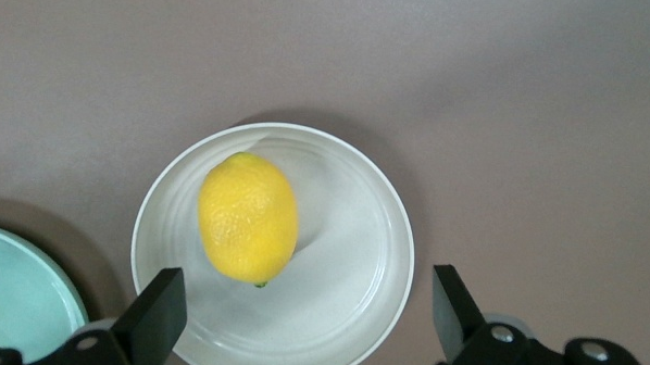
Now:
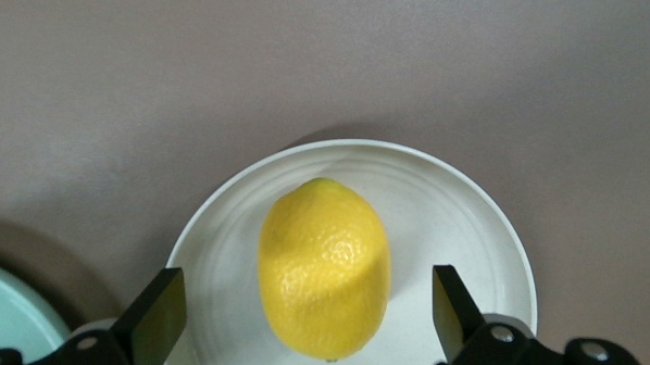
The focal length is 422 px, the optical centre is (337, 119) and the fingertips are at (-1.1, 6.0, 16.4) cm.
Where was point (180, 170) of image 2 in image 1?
[144, 154]
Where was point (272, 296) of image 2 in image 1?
[206, 238]
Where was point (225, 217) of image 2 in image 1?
[177, 187]
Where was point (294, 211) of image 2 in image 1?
[217, 176]
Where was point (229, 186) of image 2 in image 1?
[176, 163]
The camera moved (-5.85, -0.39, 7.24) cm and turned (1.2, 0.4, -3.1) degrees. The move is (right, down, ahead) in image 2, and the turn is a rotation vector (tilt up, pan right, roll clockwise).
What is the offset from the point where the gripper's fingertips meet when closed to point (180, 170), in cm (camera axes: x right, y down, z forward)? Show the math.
Match in image 1: (144, 154)
Lens distortion: small
Without the rotation = (144, 154) rotated by (-1.2, -0.4, 3.1) degrees = (138, 152)
Parallax in x = 138 - 180 = -42 px
Pixels from centre = 138 - 337 = -199 px
Depth = (focal length * move right - pixels from centre * move ahead) / parallax = (422 * (-5.85) - (-199) * 7.24) / (-42) = (-2468.7 - (-1440.76)) / (-42) = -1027.94 / (-42) = 24.5 cm
Right of the camera = (x - centre x) * depth / focal length = (180 - 337) * 24.5 / 422 = -9.1 cm
Down from the camera = (y - centre y) * depth / focal length = (170 - 119) * 24.5 / 422 = 3.0 cm
From the fingertips = (right, down, depth) - fingertips = (-9.1, 3.0, 24.5) - (-1.1, 6.0, 16.4) = (-8.0, -3.0, 8.1) cm
Between the fingers? no
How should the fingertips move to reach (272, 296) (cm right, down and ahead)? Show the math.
Match in image 1: (206, 238)
Lens distortion: small
Without the rotation = (206, 238) rotated by (-1.2, -0.4, 3.1) degrees = (195, 240)
Parallax in x = 195 - 272 = -77 px
Pixels from centre = 195 - 337 = -142 px
Depth = (focal length * move right - pixels from centre * move ahead) / parallax = (422 * (-5.85) - (-142) * 7.24) / (-77) = (-2468.7 - (-1028.08)) / (-77) = -1440.62 / (-77) = 18.7 cm
Right of the camera = (x - centre x) * depth / focal length = (272 - 337) * 18.7 / 422 = -2.9 cm
Down from the camera = (y - centre y) * depth / focal length = (296 - 119) * 18.7 / 422 = 7.8 cm
From the fingertips = (right, down, depth) - fingertips = (-2.9, 7.8, 18.7) - (-1.1, 6.0, 16.4) = (-1.8, 1.8, 2.3) cm
Between the fingers? no
